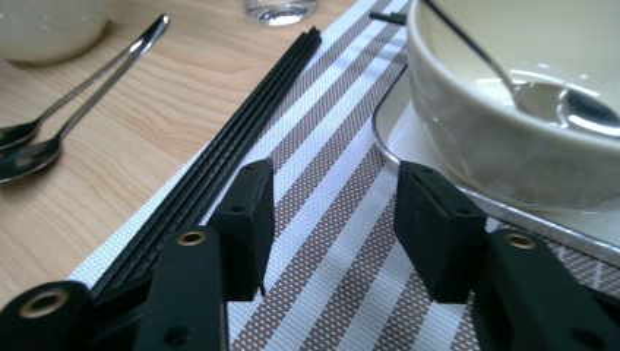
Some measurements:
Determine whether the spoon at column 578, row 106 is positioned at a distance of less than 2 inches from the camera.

no

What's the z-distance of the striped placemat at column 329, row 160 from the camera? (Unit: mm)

168 millimeters

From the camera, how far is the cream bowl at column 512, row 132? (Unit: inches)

3.6 inches

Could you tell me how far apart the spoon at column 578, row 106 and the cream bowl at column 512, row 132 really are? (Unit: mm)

78 millimeters

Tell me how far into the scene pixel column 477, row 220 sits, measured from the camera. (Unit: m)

0.068 meters

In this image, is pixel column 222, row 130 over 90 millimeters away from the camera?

yes

